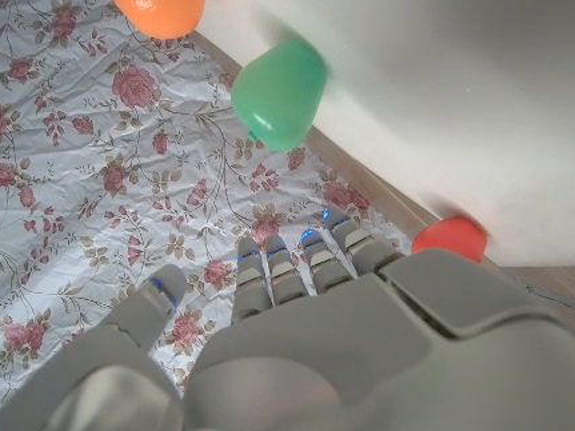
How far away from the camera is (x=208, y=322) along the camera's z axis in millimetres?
559

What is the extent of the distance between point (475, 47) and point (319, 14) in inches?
3.87

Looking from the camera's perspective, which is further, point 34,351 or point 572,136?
point 34,351

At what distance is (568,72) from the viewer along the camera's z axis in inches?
4.18

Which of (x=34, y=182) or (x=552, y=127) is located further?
(x=34, y=182)

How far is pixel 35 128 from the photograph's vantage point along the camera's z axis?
0.604 m

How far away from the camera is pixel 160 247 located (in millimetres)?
585

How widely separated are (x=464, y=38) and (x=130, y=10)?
24.5cm

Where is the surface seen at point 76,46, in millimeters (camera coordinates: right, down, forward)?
(-425, -313, 604)

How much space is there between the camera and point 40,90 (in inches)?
23.87

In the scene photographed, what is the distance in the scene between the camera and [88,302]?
593 millimetres

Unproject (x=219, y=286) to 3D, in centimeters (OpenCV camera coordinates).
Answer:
(-13.0, 12.5, 56.6)

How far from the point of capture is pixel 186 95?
1.973ft

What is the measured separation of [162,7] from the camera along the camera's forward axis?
236 mm

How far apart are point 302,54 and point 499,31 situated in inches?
5.86

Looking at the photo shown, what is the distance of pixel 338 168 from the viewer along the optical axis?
55.3 cm

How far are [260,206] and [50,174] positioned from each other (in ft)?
1.436

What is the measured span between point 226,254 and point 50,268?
0.364 meters

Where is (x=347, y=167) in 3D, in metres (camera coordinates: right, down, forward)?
(0.100, -0.073, 0.502)

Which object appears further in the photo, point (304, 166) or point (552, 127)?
point (304, 166)

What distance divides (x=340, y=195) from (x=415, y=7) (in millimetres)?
455
